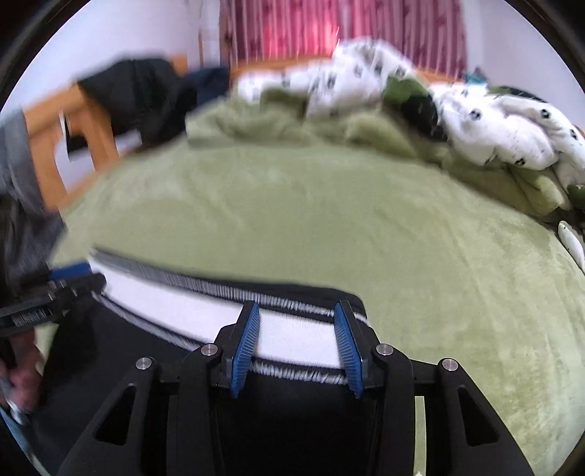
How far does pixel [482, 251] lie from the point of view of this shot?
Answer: Its depth is about 241 mm.
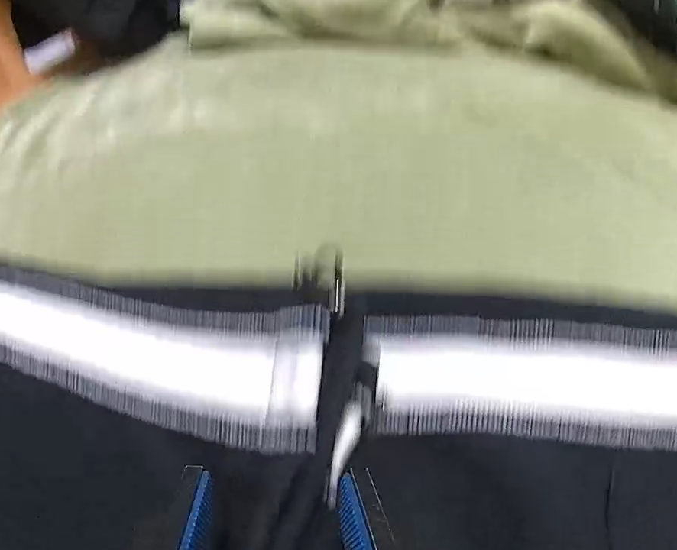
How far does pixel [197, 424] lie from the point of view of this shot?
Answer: Its depth is about 169 mm.
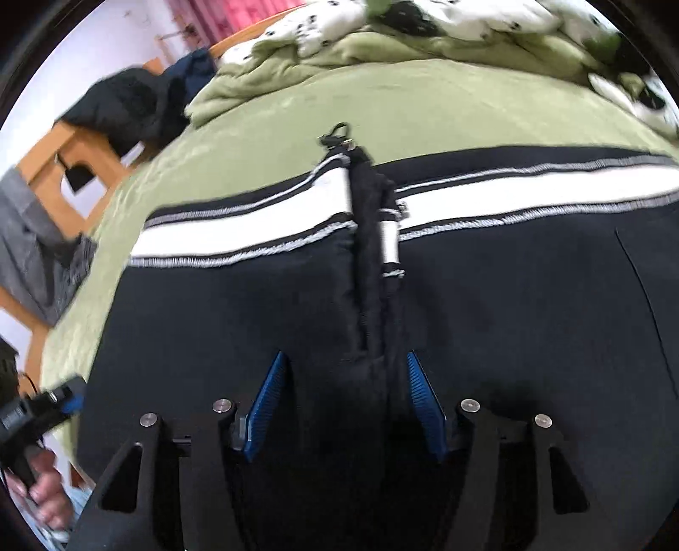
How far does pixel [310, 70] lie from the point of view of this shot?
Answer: Its depth is about 490 mm.
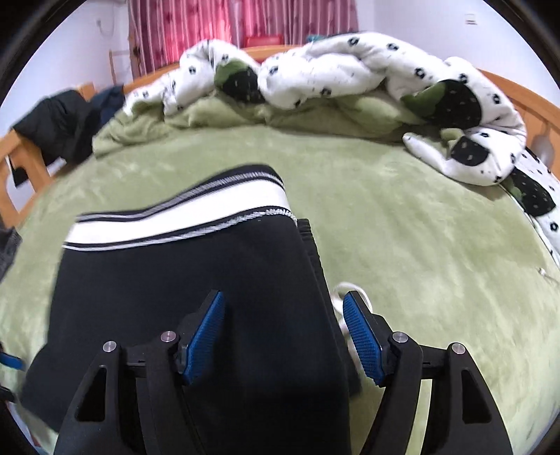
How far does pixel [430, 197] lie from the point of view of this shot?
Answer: Its depth is about 295 mm.
